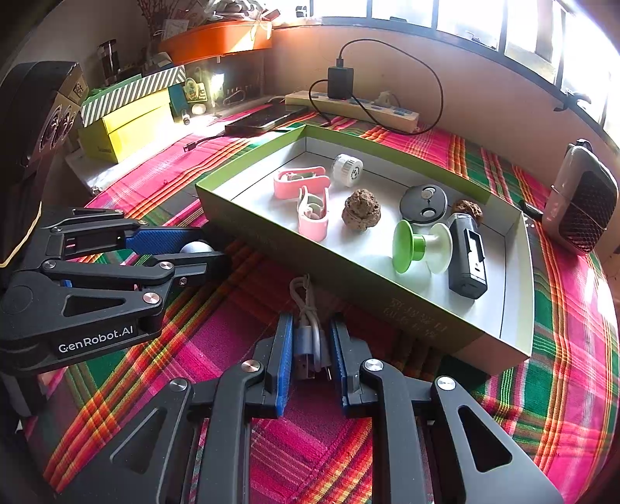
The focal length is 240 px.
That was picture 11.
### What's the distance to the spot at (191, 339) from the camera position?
12.1 cm.

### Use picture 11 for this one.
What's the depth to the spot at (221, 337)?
12.3 cm.

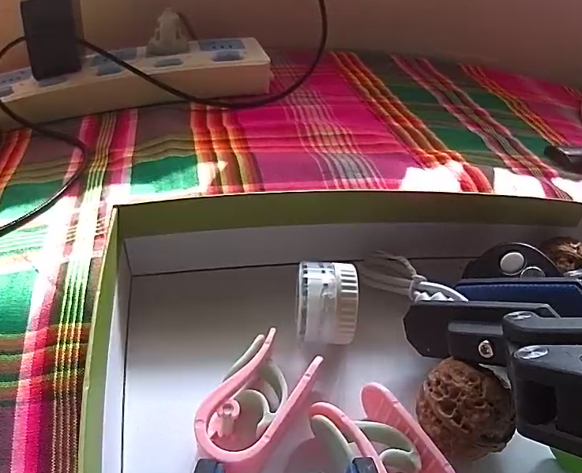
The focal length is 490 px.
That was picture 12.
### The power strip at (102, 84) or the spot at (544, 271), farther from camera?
The power strip at (102, 84).

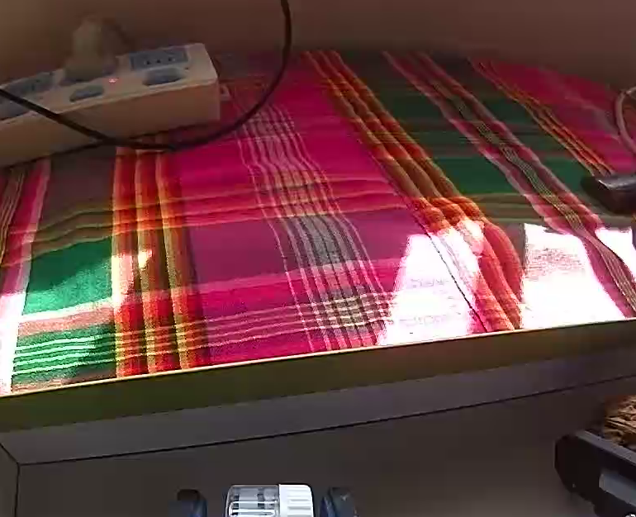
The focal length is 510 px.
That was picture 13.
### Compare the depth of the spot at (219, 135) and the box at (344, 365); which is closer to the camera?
The box at (344, 365).

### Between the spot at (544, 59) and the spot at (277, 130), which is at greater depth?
The spot at (544, 59).

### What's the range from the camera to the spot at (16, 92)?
25.5 cm.

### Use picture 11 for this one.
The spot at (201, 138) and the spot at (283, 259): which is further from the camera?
The spot at (201, 138).

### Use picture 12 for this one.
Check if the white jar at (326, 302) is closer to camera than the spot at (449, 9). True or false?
True.

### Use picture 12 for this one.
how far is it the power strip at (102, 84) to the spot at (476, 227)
25.4 cm.

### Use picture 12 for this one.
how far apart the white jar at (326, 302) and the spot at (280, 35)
35.8 cm.

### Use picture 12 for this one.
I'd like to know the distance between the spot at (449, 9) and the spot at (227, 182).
34.9 cm.

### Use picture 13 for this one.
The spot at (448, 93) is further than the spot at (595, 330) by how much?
19.9 cm.

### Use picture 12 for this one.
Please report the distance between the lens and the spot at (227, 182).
24.0 cm.

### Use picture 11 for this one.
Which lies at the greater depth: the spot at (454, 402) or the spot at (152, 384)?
The spot at (152, 384).

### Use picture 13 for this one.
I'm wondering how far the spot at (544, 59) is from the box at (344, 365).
43.5 cm.

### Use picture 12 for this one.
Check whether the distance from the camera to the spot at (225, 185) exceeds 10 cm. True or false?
True.

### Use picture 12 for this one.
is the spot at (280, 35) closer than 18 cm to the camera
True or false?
False.

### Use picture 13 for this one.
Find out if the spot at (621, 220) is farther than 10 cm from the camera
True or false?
True.

